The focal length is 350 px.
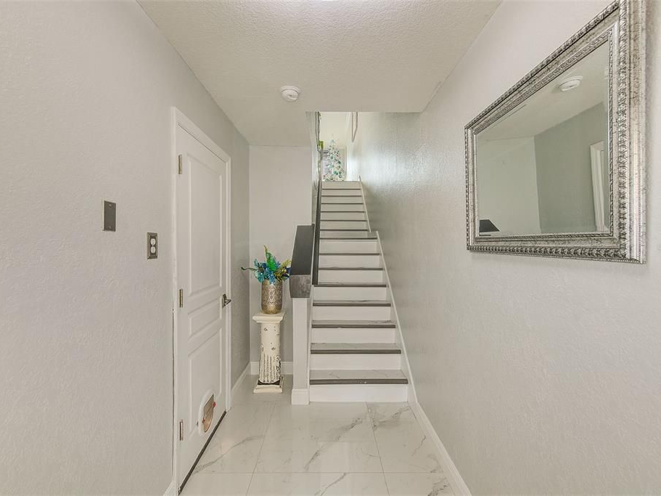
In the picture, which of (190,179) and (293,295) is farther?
(293,295)

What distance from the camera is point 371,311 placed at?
332cm

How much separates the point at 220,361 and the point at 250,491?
91 cm

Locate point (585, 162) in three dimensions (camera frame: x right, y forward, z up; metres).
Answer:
(0.66, 0.89, 0.22)

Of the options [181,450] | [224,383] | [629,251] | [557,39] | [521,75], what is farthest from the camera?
[224,383]

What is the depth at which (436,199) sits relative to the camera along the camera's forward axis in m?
2.05

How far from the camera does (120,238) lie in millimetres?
1236

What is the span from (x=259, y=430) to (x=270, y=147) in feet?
8.25

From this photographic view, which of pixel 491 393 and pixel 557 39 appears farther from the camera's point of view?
pixel 491 393

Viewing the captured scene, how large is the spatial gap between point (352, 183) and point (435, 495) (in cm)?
521

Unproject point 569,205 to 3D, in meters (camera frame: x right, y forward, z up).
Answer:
(0.66, 0.96, 0.12)

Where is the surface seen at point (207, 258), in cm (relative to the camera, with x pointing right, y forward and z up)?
(-78, 216, -7)

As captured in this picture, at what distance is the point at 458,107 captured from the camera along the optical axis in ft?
5.71

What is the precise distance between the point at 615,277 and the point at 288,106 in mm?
2041

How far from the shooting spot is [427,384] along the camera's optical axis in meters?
2.29

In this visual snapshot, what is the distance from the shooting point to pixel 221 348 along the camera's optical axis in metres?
2.52

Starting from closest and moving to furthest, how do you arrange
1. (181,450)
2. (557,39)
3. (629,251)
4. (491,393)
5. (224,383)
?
1. (629,251)
2. (557,39)
3. (491,393)
4. (181,450)
5. (224,383)

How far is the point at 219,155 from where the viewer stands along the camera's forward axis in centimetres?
241

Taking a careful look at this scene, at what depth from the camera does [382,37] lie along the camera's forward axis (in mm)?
1523

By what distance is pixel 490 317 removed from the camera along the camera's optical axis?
1.44 metres

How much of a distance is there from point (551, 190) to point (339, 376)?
2201mm

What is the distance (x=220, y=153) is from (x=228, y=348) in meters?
1.46

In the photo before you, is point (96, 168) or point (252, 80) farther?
point (252, 80)
